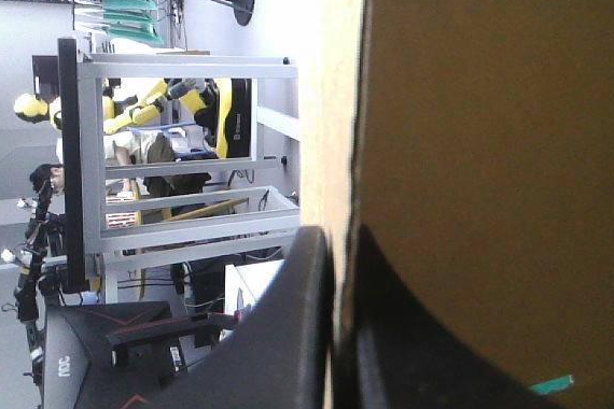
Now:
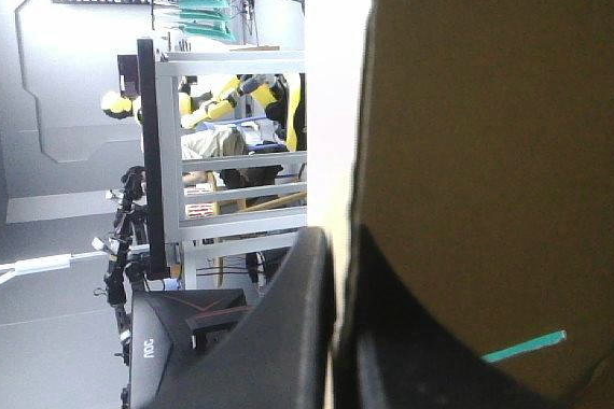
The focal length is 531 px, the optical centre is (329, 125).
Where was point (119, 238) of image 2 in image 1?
[32, 249]
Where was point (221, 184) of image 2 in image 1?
[144, 192]
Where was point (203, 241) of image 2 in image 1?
[124, 252]
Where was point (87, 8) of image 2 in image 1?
[0, 4]
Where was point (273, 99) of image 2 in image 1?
[202, 105]
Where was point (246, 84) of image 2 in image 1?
[174, 88]
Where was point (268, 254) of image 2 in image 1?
[196, 264]
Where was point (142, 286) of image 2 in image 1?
[57, 301]
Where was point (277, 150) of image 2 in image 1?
[206, 157]
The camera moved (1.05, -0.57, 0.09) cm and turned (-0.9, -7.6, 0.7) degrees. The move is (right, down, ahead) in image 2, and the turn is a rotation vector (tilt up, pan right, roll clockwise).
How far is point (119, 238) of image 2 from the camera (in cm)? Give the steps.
Same point in image 1: (32, 249)
Lens distortion: small
Without the rotation = (32, 249) rotated by (0.9, 7.6, -0.7) degrees = (121, 236)
Parallax in x = 121 - 119 = 2 px, too small to triangulate
Depth by eye ≈ 195.5 cm
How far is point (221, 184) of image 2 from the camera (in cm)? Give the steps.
Same point in image 1: (144, 192)
Lens distortion: small
Without the rotation = (144, 192) rotated by (0.9, 7.6, -0.7) degrees = (221, 183)
Parallax in y = 183 - 184 = -1 px, too small to triangulate
Depth by eye ≈ 322.6 cm
